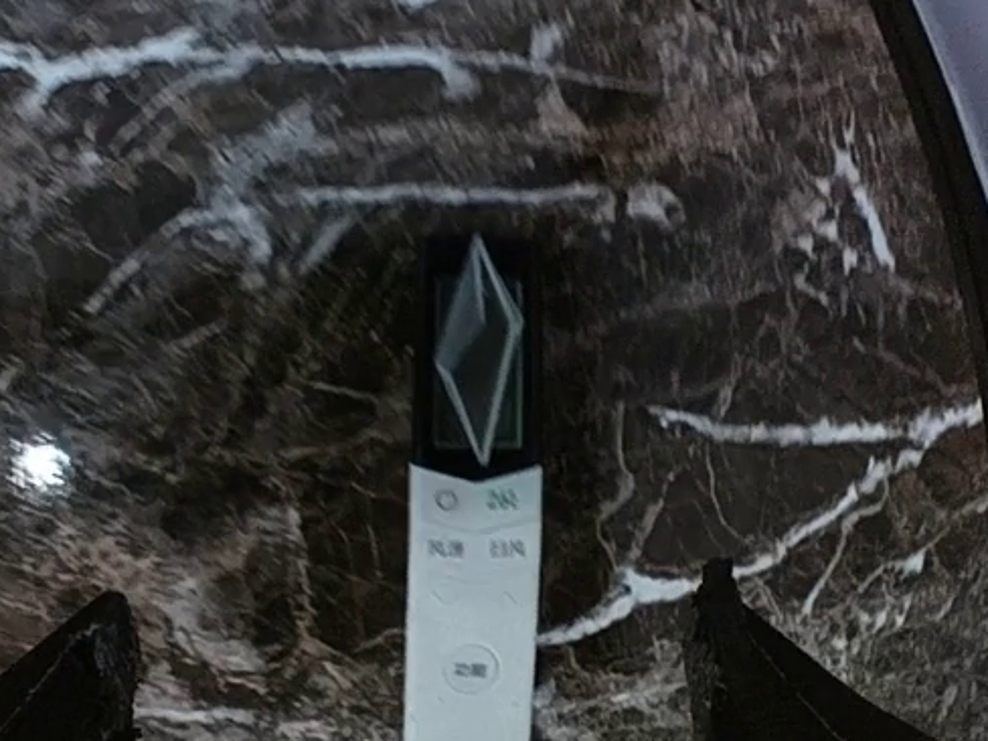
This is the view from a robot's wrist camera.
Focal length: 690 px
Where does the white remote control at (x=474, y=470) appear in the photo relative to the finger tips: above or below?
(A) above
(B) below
(A) above
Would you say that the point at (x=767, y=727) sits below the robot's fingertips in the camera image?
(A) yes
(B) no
(A) yes
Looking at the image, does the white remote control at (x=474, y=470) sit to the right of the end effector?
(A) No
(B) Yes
(B) Yes
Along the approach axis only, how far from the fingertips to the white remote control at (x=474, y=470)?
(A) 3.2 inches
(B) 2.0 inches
(B) 2.0 inches
